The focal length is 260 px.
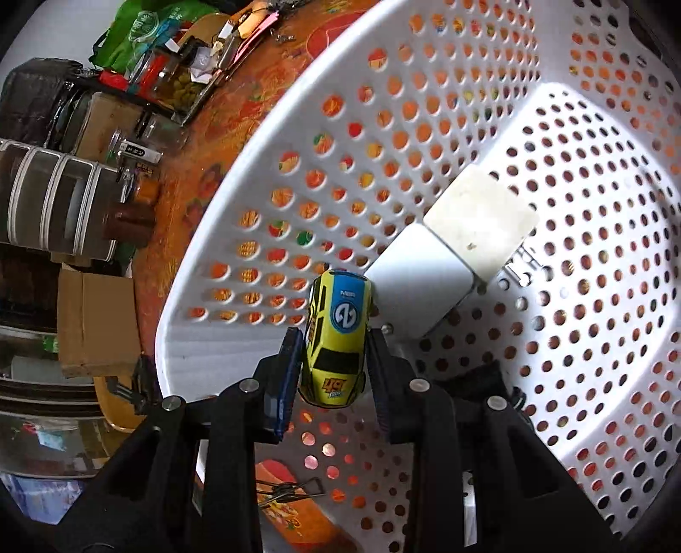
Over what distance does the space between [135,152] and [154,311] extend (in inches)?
14.75

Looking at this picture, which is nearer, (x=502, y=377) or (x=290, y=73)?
(x=502, y=377)

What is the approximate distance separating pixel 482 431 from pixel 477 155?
145 millimetres

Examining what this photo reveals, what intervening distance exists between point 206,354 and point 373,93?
136mm

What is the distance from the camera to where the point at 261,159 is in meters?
0.071

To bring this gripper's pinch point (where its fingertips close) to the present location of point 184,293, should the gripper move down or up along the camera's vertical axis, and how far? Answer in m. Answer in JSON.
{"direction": "up", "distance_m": 0.025}

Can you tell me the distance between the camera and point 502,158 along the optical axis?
0.128m

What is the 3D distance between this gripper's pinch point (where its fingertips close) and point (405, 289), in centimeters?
4.4

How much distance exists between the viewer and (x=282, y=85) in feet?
0.930

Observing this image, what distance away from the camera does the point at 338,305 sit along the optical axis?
10.9 cm

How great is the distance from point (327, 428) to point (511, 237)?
7.39 inches

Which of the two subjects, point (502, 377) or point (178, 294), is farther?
point (502, 377)

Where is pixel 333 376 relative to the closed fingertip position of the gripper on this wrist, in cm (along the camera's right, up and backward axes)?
(-0.1, -1.0, 2.8)

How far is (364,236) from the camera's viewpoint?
12.7cm

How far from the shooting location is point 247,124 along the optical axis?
31.0 cm

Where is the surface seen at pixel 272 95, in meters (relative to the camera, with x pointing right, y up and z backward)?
(-0.087, 0.237, -0.291)

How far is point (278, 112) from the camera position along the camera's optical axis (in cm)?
6.5

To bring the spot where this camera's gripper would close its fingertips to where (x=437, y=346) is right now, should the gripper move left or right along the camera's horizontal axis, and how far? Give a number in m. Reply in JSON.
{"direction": "right", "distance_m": 0.060}

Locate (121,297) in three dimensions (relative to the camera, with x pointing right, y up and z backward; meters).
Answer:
(-0.502, -0.066, -0.457)

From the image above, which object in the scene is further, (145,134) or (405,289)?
(145,134)

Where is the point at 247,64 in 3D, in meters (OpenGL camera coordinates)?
(-0.168, 0.389, -0.361)

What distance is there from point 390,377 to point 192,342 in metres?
0.093

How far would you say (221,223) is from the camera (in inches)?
3.11

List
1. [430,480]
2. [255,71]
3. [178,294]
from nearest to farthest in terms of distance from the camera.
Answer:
[430,480] < [178,294] < [255,71]

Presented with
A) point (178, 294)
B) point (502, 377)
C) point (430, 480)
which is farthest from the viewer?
point (502, 377)

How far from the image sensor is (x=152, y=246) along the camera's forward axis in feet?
1.472

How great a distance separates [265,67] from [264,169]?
397mm
